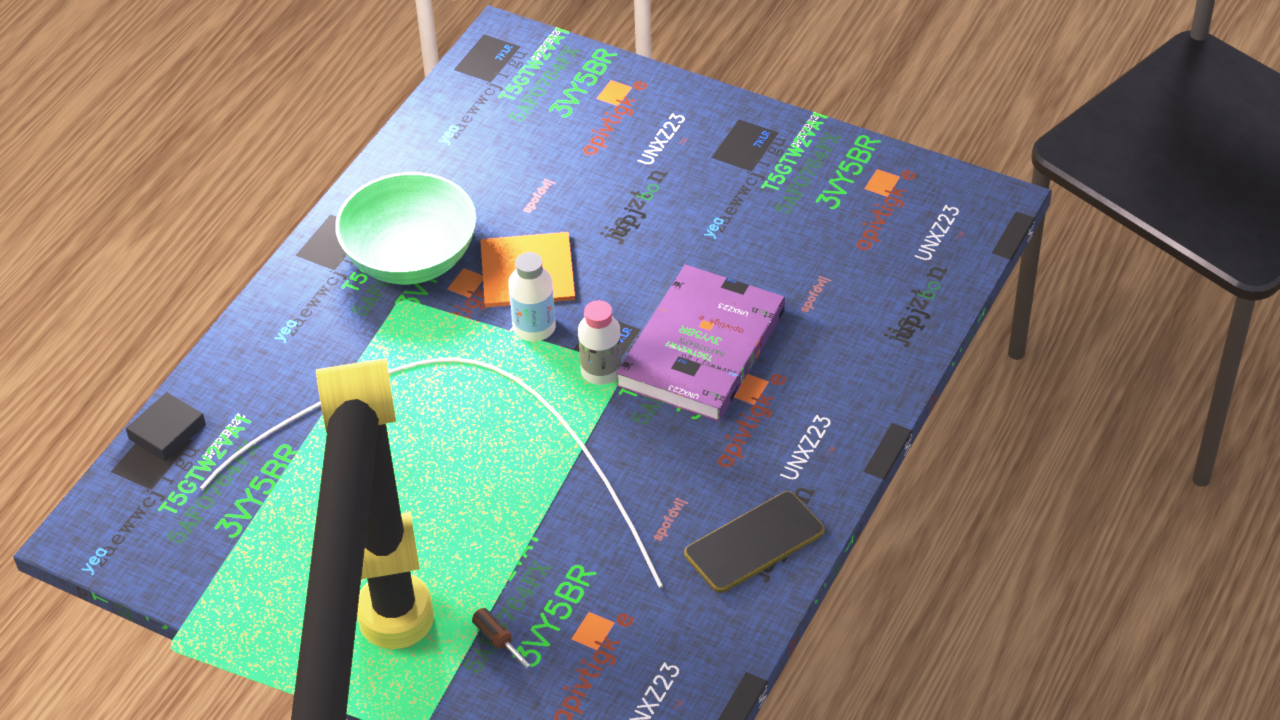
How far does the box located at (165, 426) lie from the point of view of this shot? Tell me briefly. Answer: 2.57 m, roughly.
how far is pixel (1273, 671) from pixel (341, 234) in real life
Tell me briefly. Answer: 1.61 m or so.
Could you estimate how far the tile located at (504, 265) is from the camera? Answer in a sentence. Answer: It's about 2.74 m away.
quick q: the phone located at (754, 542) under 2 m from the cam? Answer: Nope.
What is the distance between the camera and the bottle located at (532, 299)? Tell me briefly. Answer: 2.61 m, roughly.
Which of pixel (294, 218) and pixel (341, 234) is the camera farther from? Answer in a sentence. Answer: Pixel (294, 218) sits farther back.
